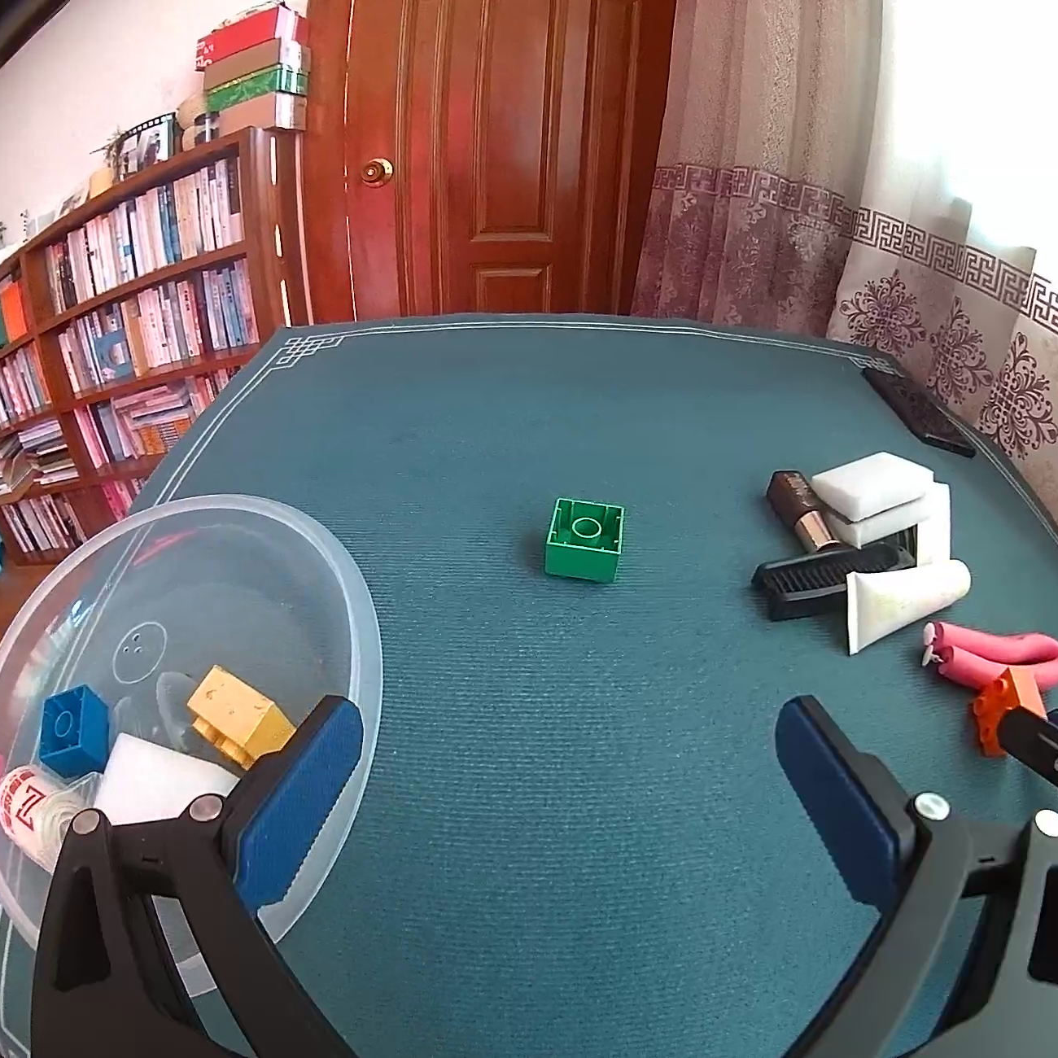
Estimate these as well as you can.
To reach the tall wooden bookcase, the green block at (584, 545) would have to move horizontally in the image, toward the left.
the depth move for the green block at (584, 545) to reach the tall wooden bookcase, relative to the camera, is farther
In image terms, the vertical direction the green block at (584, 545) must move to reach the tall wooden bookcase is up.
